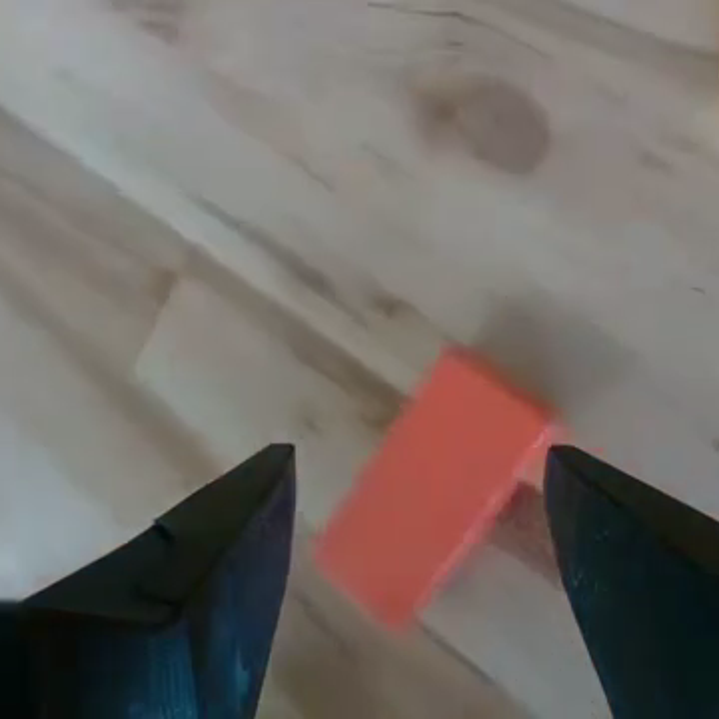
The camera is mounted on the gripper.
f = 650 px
how wide the red bar located at (428, 508) is?
A. 5.6 cm B. 2.8 cm
B
Can u tell how long the red bar located at (428, 508) is
A. 2.2 cm B. 6.0 cm C. 3.6 cm D. 9.9 cm
B
How far from the camera would you say the red bar located at (428, 508) is?
A. 27.4 cm B. 14.3 cm
B
